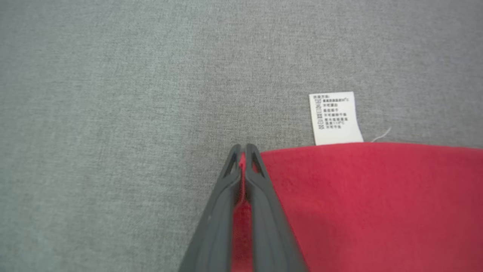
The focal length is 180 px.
**Would a ruler show the label @ (335, 118) as wider than 10 millimetres? (Y/N)**
Y

**What's the z-distance of the label @ (335, 118) from the camera? Answer in millimetres.**
101

